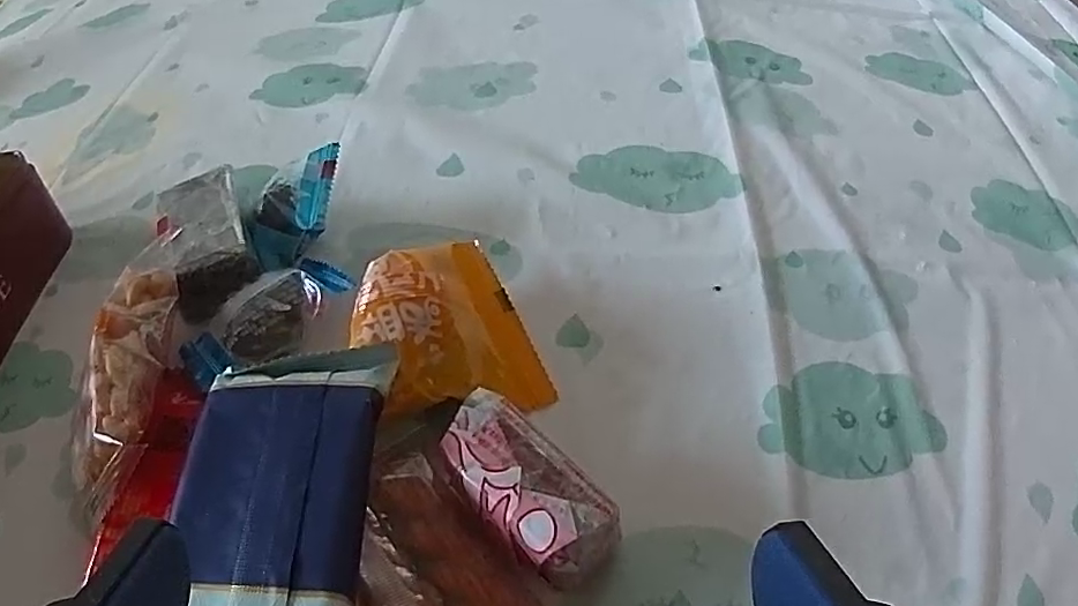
Question: Counting pixel rows from the top of the image, which of the pink packet seen at 525,488 or the orange packet seen at 444,326 has the lower row index?
Answer: The orange packet.

Question: If this picture were rotated 90 degrees clockwise, which of the orange packet seen at 444,326 or the pink packet seen at 525,488 would be further left?
Answer: The pink packet.

